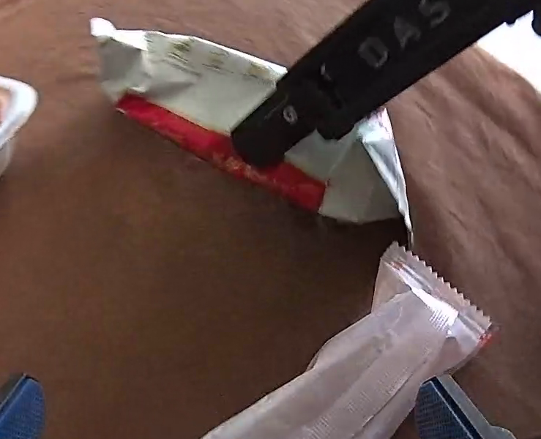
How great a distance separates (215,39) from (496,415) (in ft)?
0.771

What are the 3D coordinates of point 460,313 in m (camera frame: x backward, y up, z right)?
(-0.142, -0.031, 0.065)

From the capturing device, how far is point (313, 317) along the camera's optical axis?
15.8 centimetres

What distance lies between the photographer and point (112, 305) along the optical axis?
162 mm

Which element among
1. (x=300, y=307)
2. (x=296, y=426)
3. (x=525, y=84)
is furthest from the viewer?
(x=525, y=84)

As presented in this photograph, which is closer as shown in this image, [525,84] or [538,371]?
[538,371]

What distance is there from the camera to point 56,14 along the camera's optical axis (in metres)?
0.287

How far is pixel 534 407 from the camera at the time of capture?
136 mm

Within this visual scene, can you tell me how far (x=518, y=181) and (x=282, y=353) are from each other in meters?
0.136

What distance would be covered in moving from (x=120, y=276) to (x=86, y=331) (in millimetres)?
25

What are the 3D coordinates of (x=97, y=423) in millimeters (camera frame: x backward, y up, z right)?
(-138, -71, -60)

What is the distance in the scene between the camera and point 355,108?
138 millimetres

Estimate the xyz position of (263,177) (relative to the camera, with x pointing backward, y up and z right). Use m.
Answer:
(-0.182, 0.017, -0.003)

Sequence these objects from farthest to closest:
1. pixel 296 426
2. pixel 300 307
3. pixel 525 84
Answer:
pixel 525 84 > pixel 300 307 > pixel 296 426

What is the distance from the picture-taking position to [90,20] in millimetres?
276

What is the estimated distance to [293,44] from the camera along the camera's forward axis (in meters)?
0.241

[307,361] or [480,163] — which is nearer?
[307,361]

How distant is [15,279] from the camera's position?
17.0 cm

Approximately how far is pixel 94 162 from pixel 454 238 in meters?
0.165

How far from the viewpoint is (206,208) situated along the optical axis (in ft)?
0.607

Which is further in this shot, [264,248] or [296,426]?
[264,248]

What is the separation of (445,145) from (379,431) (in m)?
0.134

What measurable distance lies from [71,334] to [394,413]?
0.119 m
